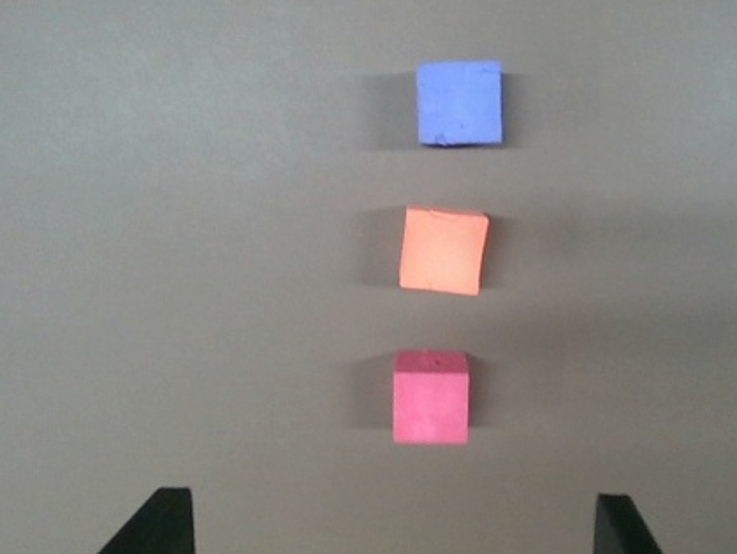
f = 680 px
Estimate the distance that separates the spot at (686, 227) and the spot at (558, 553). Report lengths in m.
0.320 metres

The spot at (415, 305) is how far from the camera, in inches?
23.1 inches

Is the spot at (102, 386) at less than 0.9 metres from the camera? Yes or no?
Yes

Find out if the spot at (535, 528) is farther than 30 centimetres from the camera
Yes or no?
Yes

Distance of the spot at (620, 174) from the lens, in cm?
55.6 centimetres

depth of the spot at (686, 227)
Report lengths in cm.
55.9 centimetres

